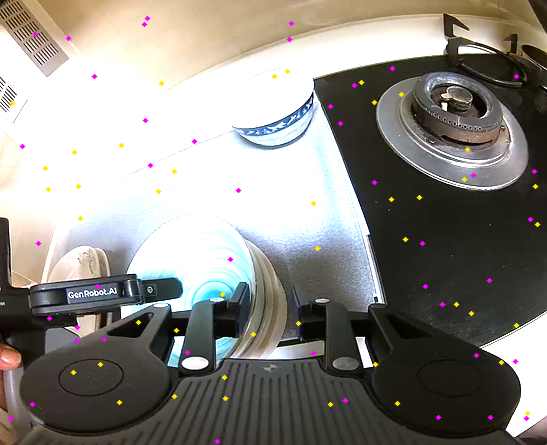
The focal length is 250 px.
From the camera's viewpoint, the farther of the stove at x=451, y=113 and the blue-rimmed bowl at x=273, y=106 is the blue-rimmed bowl.
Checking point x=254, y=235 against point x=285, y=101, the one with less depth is point x=254, y=235.
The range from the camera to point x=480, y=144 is 7.7 inches.
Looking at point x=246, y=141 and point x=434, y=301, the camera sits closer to point x=434, y=301.
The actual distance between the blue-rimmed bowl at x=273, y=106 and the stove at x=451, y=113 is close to 8.7 inches.
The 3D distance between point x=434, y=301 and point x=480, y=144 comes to 6.9 inches.
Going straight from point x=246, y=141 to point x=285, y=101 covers 3.0 inches.
